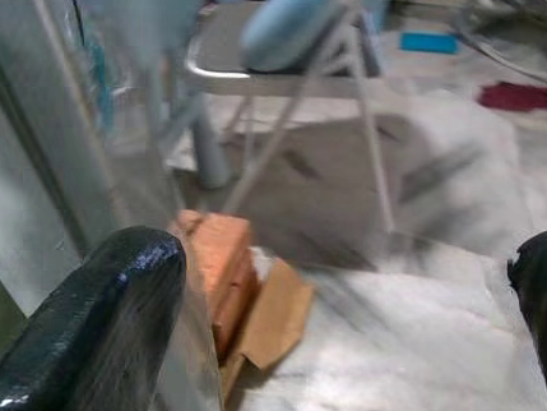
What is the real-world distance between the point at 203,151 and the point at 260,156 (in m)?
0.277

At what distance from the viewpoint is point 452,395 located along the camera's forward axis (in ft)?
2.924

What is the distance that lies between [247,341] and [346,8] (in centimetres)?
57.8

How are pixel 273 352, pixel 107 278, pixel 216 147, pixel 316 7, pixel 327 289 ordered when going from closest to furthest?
pixel 107 278, pixel 316 7, pixel 273 352, pixel 327 289, pixel 216 147

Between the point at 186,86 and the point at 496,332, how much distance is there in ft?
2.617

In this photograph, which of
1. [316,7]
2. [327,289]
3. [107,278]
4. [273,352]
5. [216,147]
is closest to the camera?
[107,278]

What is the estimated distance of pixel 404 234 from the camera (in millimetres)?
1195

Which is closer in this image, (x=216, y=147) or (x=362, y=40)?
(x=362, y=40)

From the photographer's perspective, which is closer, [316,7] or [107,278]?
[107,278]

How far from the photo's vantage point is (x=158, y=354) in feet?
0.307

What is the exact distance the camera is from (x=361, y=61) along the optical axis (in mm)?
907

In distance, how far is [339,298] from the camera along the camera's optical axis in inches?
41.99

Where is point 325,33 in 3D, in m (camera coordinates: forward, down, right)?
(0.865, -0.284, 0.088)

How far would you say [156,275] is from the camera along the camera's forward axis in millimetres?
88

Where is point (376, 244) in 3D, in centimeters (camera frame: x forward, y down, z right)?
(117.6, 8.9, 23.7)

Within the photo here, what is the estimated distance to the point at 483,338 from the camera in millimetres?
967

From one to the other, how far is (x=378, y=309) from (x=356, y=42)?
0.517 metres

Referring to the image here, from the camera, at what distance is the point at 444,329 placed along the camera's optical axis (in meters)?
0.991

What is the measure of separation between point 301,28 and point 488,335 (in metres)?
0.665

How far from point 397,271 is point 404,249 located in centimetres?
6.8

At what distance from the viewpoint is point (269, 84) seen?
0.951m

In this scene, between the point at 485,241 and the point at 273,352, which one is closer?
the point at 273,352

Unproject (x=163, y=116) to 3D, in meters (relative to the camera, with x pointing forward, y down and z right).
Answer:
(1.037, -0.173, -0.213)
